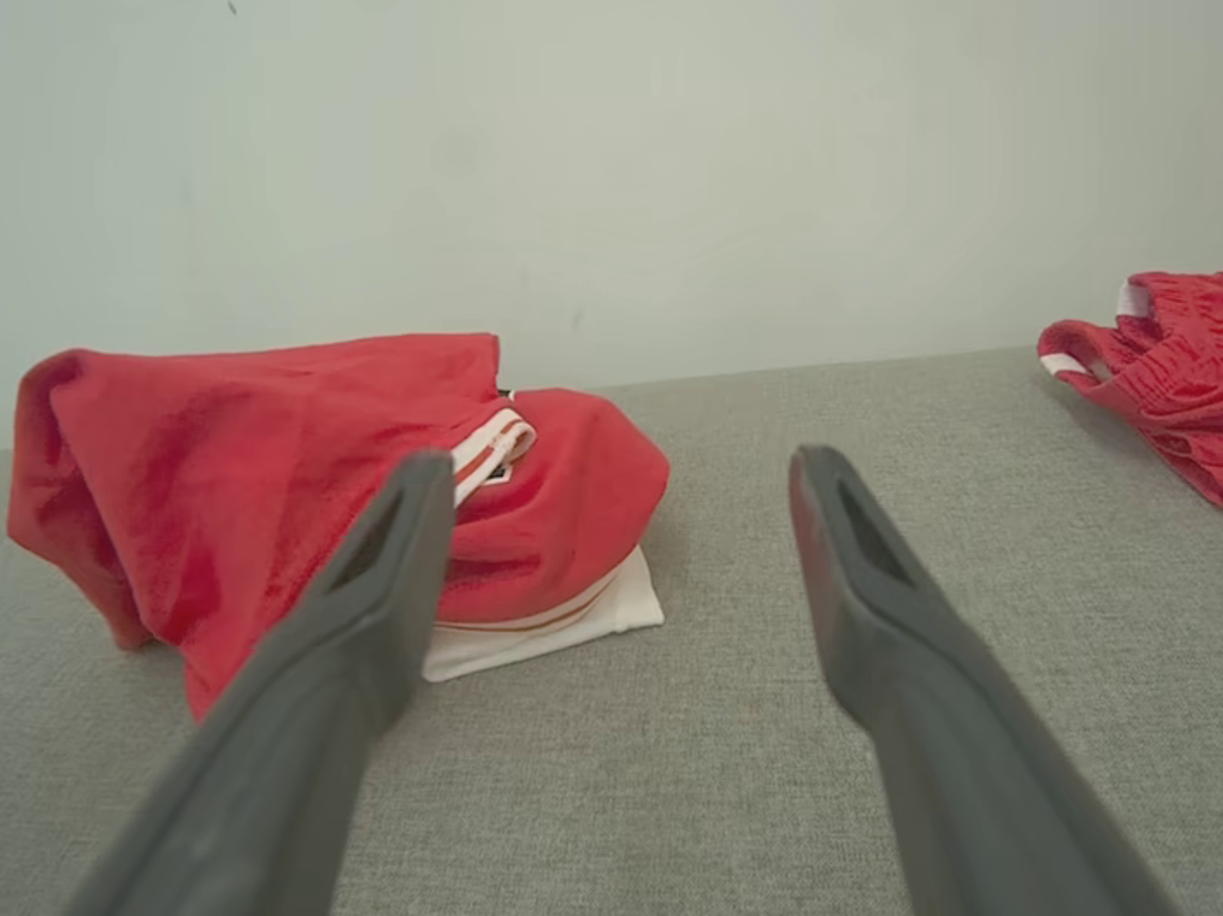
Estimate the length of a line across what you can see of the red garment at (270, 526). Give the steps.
True size ≈ 18.6 cm
Endpoints: (15, 539), (653, 509)
Size in the image = √((653 - 15)² + (539 - 509)²) = 639 px
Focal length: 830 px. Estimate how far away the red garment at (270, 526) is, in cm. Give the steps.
Distance from the camera = focal length × true size / size in the image = 830 × 18.6 / 639 = 24.2 cm
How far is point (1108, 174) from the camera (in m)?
0.546
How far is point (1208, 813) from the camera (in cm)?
19.6
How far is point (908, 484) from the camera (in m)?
0.331
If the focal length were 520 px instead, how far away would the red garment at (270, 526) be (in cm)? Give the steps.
Distance from the camera = focal length × true size / size in the image = 520 × 18.6 / 639 = 15.1 cm
